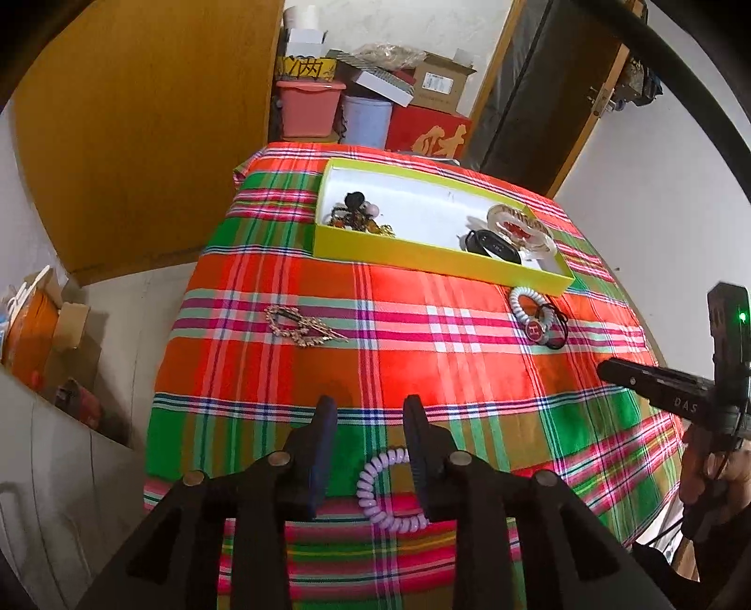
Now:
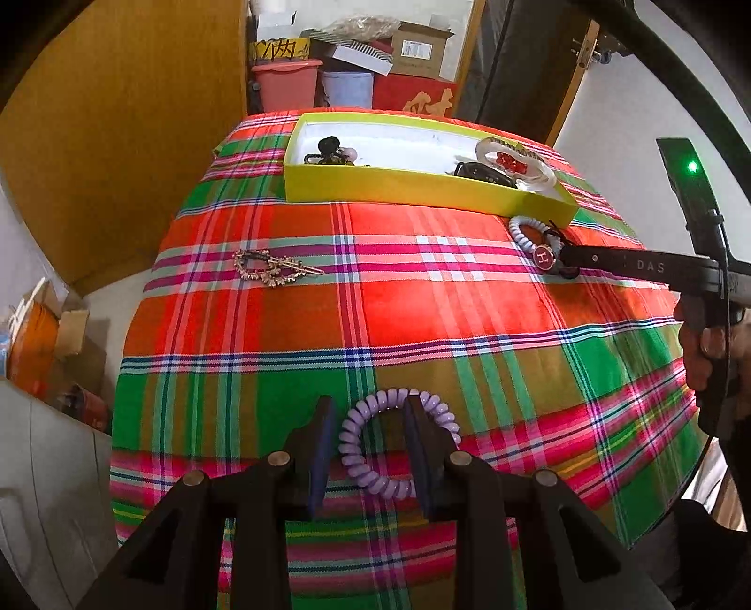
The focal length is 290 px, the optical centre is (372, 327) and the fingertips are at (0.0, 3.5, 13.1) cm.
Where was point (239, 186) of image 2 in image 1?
[266, 229]
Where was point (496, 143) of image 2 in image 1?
[507, 213]
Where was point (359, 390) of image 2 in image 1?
[373, 446]
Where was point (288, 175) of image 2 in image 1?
[318, 234]
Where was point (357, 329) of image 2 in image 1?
[374, 392]
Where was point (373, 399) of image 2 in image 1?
[385, 456]
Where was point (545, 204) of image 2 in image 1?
[543, 278]
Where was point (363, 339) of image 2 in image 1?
[378, 402]
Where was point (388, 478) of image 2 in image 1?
[394, 516]
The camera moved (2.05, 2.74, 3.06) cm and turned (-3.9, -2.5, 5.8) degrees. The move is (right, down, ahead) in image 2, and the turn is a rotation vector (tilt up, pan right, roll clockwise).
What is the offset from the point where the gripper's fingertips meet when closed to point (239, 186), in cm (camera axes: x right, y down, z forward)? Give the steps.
Match in image 1: (266, 229)
Lens distortion: too large to triangulate
Depth ≈ 21.6 cm
Right of the camera ≈ -11.9 cm
Down from the camera ≈ -12.6 cm
From the fingertips = (right, down, depth) − fingertips = (-11.9, -12.6, 21.6) − (0.0, 3.5, 13.1) = (-11.9, -16.1, 8.5) cm
If I closed now, would that point be between the fingertips? no
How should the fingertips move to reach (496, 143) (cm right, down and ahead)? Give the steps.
Match in image 1: (507, 213)
Lens distortion: too large to triangulate
Depth ≈ 22.7 cm
Right of the camera ≈ 12.5 cm
Down from the camera ≈ -18.4 cm
From the fingertips = (right, down, depth) − fingertips = (12.5, -18.4, 22.7) − (0.0, 3.5, 13.1) = (12.5, -21.9, 9.6) cm
If I closed now, would that point be between the fingertips? no
